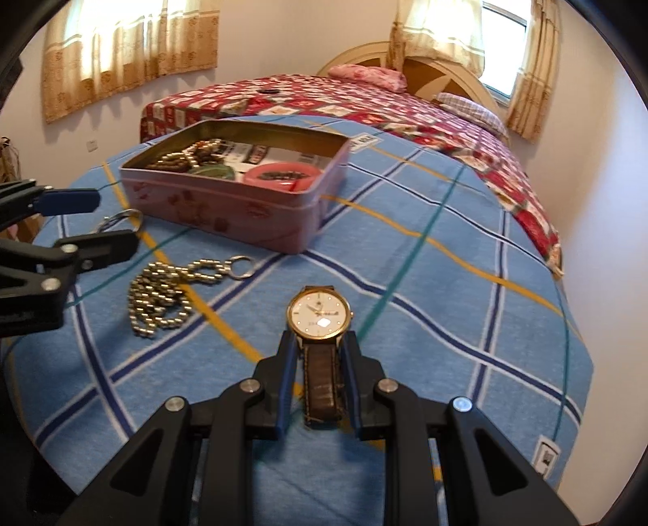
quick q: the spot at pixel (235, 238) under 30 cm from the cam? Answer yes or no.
Yes.

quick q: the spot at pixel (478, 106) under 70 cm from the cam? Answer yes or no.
No.

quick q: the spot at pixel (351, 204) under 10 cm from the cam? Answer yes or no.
No.

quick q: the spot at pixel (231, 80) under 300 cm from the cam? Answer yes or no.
Yes.

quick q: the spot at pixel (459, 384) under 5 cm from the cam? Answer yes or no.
No.

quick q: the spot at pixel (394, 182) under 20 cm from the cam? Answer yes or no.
No.

